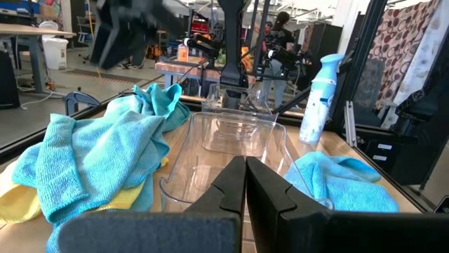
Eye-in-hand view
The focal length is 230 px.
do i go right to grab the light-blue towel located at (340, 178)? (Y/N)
Y
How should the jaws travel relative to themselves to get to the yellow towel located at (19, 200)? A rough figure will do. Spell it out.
left twenty-six centimetres, down twelve centimetres, forward thirteen centimetres
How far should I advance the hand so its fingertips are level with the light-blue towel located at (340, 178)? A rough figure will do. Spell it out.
twenty-one centimetres
